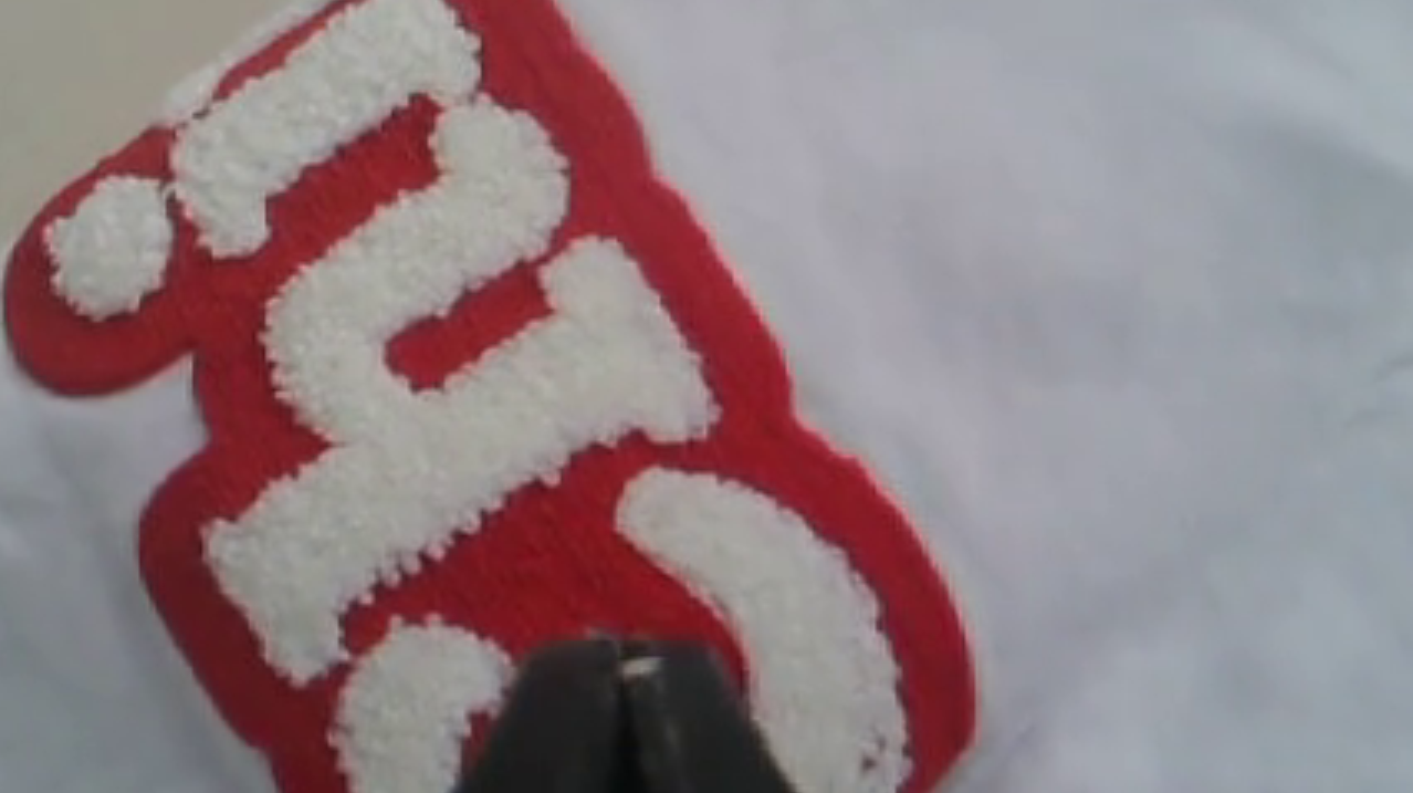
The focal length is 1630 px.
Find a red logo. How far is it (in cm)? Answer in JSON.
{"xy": [489, 369], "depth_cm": 20.7}
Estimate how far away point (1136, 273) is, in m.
0.205
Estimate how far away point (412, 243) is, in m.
0.211
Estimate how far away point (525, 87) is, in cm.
21.5
